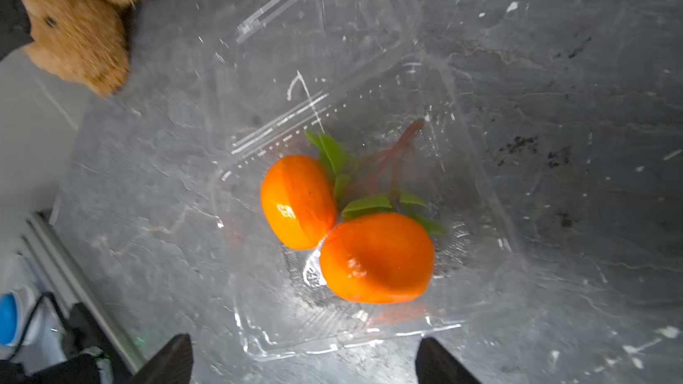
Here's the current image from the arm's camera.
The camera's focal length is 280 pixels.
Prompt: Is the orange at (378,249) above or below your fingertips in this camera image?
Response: above

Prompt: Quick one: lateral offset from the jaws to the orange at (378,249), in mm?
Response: right by 34 mm

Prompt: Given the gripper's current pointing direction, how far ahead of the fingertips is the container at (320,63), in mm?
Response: ~188 mm

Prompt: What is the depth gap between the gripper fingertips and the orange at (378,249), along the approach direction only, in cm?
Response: ~4.8 cm

